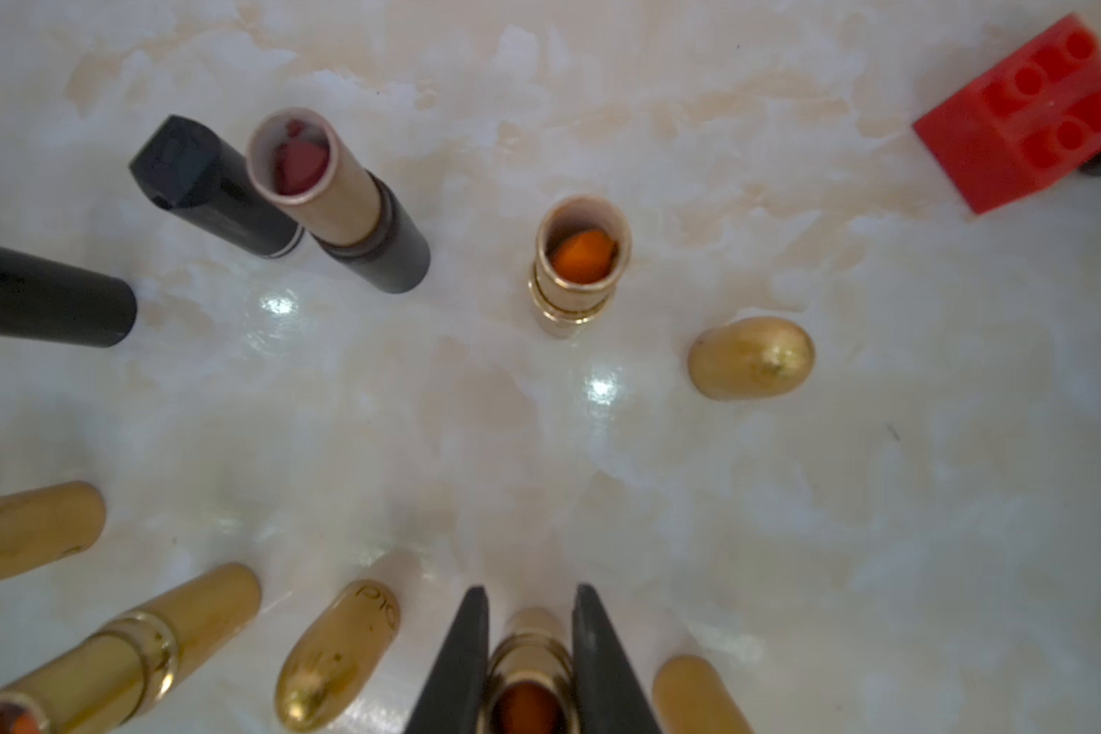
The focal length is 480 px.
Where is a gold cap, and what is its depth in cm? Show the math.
Position in the image: (751, 357)
Endpoints: (746, 318), (754, 398)
Apparent span = √((754 − 746)² + (398 − 318)²) = 80 px
Actual span ≈ 1.7 cm
Distance from the camera = focal length × actual span ÷ apparent span = 480 × 1.7 ÷ 80 = 10.2 cm
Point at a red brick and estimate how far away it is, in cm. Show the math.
Position in the image: (1030, 115)
Endpoints: (994, 66), (1070, 172)
Apparent span = √((1070 − 994)² + (172 − 66)²) = 130 px
Actual span ≈ 3.2 cm
Distance from the camera = focal length × actual span ÷ apparent span = 480 × 3.2 ÷ 130 = 11.8 cm
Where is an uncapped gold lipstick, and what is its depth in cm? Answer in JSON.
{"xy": [527, 709], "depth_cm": 7.3}
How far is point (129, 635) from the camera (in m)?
0.099
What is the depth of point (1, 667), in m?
0.135
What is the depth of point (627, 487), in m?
0.136
